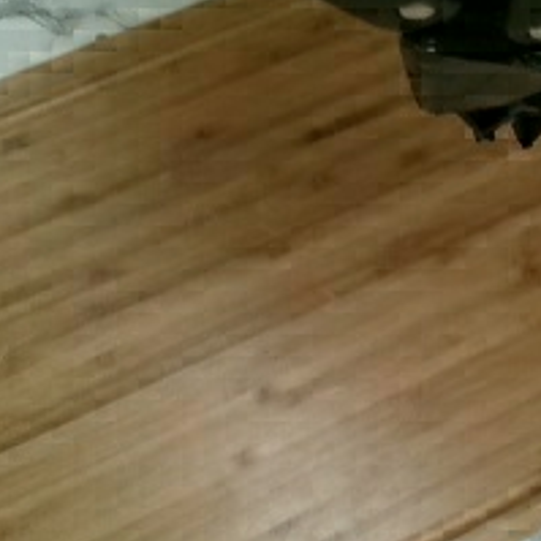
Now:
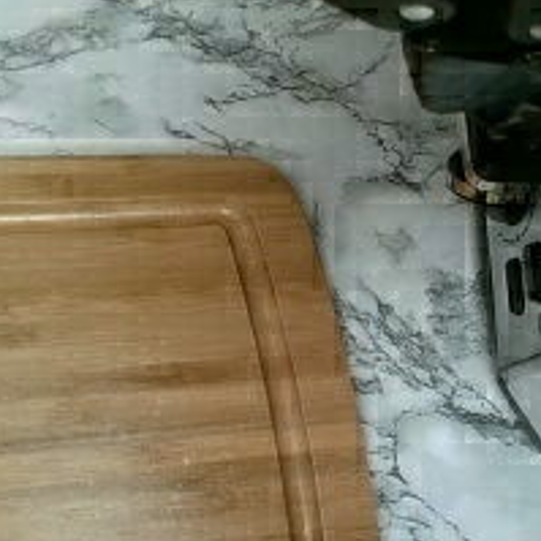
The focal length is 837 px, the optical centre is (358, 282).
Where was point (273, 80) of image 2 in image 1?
out of view
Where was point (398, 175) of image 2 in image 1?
out of view
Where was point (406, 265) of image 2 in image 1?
out of view
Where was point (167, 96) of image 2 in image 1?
out of view
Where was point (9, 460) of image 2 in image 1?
[404, 110]
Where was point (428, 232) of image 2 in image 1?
out of view
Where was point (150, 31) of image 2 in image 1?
out of view
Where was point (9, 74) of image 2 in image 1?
out of view
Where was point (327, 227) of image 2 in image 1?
out of view
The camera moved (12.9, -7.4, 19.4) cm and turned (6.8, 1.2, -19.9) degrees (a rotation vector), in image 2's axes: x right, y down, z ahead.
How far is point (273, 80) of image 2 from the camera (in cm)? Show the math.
Match in image 1: out of view, so can't triangulate
Depth by eye: about 29.2 cm
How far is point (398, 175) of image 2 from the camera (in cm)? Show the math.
Match in image 1: out of view, so can't triangulate
Depth by eye: about 29.3 cm
